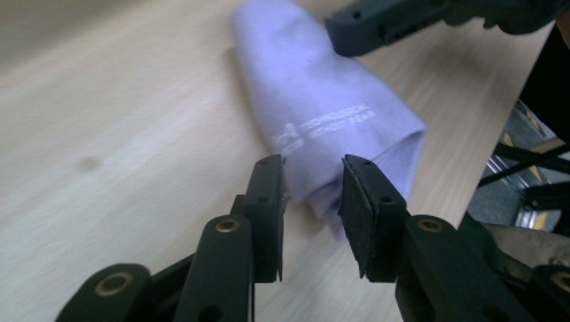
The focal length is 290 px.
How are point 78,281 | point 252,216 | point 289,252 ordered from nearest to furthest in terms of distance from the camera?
point 252,216
point 78,281
point 289,252

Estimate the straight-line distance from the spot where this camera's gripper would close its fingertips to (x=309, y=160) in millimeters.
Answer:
16

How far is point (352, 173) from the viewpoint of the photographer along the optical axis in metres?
0.083

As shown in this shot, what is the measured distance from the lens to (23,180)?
0.100 metres

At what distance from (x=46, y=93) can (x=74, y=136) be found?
19 mm

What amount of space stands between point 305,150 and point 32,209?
0.096m

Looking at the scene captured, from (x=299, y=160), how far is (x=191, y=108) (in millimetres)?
58

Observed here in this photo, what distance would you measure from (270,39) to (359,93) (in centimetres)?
4.0

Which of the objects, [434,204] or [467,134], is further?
[467,134]

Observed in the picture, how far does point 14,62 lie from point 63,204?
57mm

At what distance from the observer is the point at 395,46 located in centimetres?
18.6

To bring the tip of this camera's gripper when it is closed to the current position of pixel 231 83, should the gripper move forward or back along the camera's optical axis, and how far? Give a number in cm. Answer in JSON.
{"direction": "forward", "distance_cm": 2.4}

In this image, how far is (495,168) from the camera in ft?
4.294

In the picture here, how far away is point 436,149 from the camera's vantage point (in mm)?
176

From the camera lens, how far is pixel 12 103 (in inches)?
4.10

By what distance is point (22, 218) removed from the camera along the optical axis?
9.7cm

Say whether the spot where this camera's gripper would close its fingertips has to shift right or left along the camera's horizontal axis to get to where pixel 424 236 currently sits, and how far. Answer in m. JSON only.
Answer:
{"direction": "right", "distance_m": 0.019}

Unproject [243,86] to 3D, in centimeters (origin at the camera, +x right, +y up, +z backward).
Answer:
(-2.0, 3.6, -14.0)

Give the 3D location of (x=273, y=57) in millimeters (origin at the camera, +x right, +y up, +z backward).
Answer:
(-4, 39, -109)

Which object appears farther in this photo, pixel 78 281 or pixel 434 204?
pixel 434 204

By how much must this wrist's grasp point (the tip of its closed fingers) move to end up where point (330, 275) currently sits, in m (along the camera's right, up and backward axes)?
(0.010, -0.044, -0.017)

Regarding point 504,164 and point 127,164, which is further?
point 504,164

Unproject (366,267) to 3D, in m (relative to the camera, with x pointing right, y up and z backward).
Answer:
(0.020, -0.026, -0.072)

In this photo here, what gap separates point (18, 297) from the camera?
3.64 inches

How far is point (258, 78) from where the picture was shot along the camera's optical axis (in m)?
0.108

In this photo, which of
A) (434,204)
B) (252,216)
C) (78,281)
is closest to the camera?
(252,216)

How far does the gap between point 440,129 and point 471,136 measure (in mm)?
27
